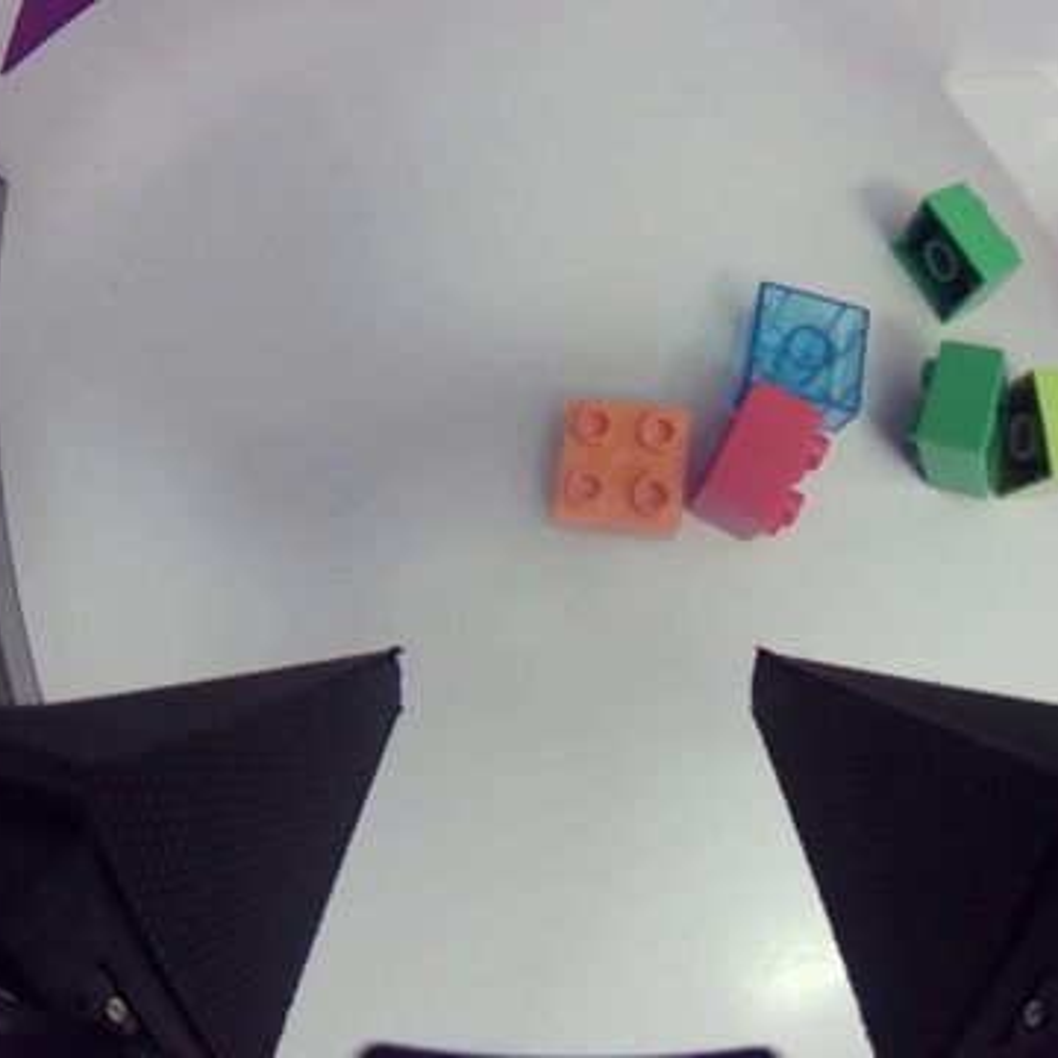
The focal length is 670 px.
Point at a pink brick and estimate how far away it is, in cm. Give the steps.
Position in the image: (771, 451)
Endpoints: (723, 444), (798, 480)
Apparent span = sqrt((798 - 723)^2 + (480 - 444)^2) = 83 px
Real span: about 2.0 cm
Depth = focal length * real span / apparent span = 670 * 2.0 / 83 = 16.1 cm
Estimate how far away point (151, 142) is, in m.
0.22
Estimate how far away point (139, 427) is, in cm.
19.6
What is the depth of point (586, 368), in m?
0.19
